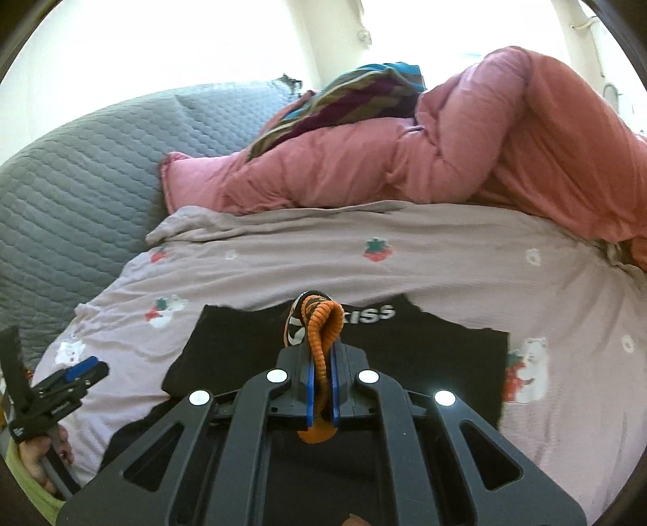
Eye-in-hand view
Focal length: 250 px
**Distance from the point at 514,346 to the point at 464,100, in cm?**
About 39.5 cm

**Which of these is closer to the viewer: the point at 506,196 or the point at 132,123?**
The point at 506,196

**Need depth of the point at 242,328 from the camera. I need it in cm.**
About 31.6 cm

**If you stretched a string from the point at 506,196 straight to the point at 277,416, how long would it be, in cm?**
About 56.9 cm

